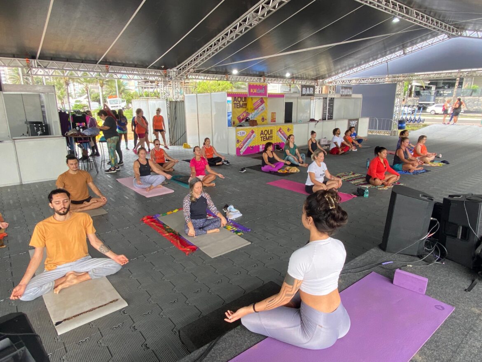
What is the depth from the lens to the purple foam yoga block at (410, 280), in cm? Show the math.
Edges: (393, 276), (426, 287)
True span across the line of sight ≈ 33.5 cm
Span in pixels = sqrt((426 - 393)^2 + (287 - 276)^2) = 35 px
Focal length ≈ 300 px
Depth = focal length * true span / span in pixels = 300 * 33.5 / 35 = 287.1 cm
